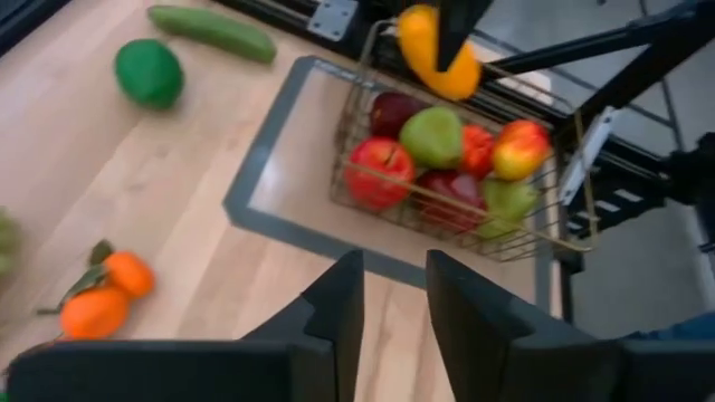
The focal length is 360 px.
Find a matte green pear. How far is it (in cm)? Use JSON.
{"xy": [430, 133], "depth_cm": 40.5}
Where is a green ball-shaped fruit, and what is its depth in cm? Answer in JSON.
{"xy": [148, 67], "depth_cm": 37.6}
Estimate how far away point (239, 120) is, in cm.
44.8
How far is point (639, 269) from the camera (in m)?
1.695
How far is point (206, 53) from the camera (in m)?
0.479
